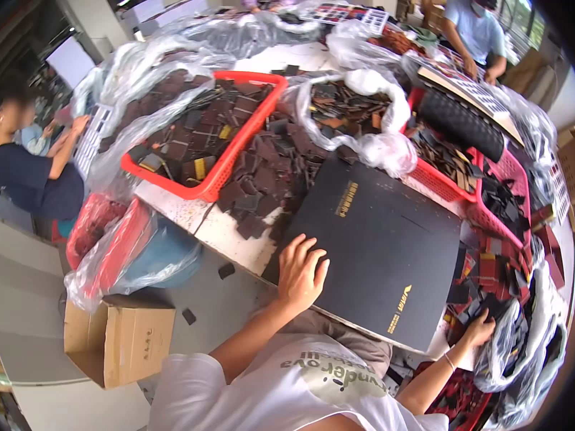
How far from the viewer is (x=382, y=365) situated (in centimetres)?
46.7

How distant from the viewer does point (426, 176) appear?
1.657 feet

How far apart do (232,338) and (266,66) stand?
3.307 feet

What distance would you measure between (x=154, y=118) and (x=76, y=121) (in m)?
0.653

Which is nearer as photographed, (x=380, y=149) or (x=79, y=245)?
(x=380, y=149)

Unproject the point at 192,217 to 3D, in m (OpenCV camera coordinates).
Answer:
(-0.248, 0.006, 0.544)

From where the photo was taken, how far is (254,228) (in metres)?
0.513

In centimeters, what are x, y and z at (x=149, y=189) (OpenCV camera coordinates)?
(-41.9, -8.2, 57.5)

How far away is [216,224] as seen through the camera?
0.529 meters

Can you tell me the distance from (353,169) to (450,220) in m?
0.299

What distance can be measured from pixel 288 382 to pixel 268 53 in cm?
124.8

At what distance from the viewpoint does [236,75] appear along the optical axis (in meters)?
0.608

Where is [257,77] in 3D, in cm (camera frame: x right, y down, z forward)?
(-8.5, -42.9, 58.4)

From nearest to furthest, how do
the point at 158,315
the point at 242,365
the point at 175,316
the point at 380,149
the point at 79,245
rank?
1. the point at 242,365
2. the point at 380,149
3. the point at 79,245
4. the point at 158,315
5. the point at 175,316

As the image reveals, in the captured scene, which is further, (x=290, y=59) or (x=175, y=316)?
(x=175, y=316)

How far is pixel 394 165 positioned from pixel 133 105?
82.4 centimetres

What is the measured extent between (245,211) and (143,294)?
0.863 metres

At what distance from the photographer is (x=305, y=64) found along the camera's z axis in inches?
33.05

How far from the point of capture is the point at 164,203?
0.566 m

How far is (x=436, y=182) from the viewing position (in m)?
0.493

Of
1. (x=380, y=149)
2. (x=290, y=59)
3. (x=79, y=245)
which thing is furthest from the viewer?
(x=290, y=59)

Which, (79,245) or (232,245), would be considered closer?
(232,245)

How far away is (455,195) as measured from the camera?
461mm
